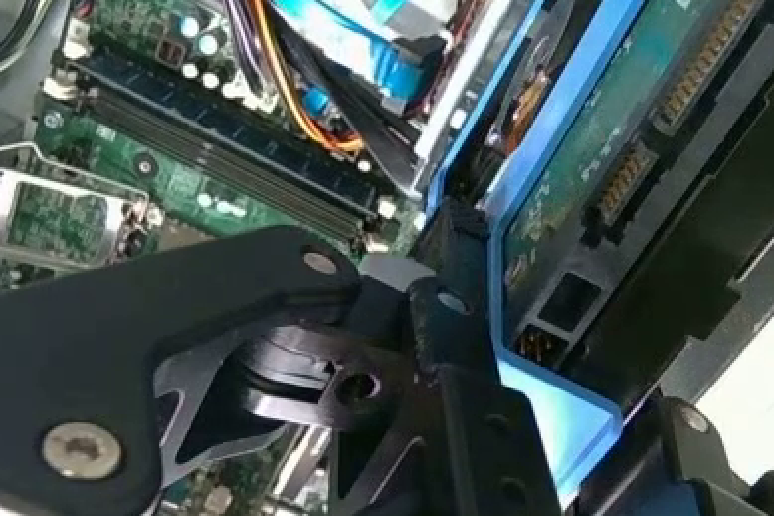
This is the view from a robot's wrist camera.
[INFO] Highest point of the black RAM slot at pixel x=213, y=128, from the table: 4.1 cm.
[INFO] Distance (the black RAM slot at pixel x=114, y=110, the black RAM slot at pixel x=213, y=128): 5.1 cm.
